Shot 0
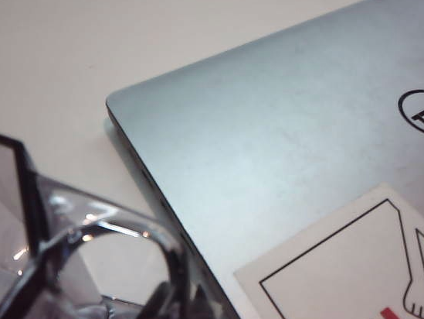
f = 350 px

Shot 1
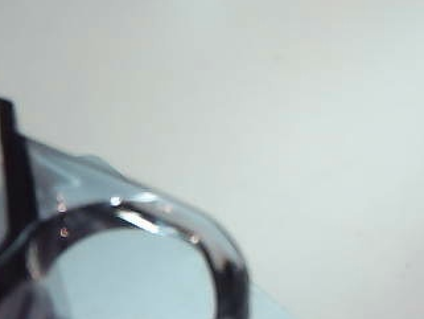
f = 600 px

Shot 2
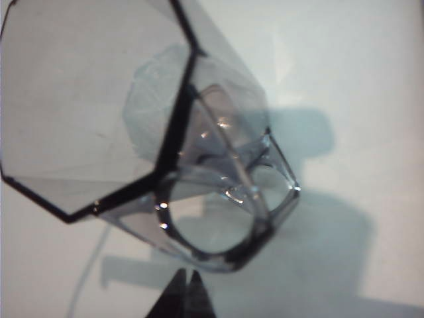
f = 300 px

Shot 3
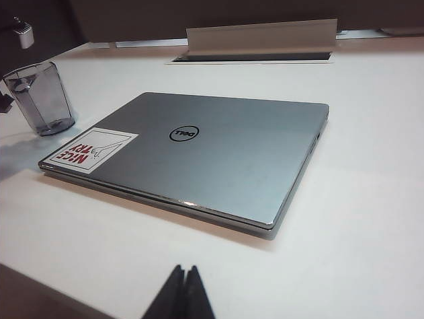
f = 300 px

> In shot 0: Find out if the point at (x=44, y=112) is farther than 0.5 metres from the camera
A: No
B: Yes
A
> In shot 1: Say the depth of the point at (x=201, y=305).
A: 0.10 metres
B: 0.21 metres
B
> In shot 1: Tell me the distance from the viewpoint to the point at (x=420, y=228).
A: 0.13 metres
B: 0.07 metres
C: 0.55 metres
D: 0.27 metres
D
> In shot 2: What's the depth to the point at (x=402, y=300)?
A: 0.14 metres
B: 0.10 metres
A
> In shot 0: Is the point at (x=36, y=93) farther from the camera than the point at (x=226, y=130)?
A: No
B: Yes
B
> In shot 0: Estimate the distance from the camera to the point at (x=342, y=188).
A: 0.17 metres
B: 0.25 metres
A
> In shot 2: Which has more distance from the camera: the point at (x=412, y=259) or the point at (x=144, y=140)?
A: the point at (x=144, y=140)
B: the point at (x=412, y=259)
A
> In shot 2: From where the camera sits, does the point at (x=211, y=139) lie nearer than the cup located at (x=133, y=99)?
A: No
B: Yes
B
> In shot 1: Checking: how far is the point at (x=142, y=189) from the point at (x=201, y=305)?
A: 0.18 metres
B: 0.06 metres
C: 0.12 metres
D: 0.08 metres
D
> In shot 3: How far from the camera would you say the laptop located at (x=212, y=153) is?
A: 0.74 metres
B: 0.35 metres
B
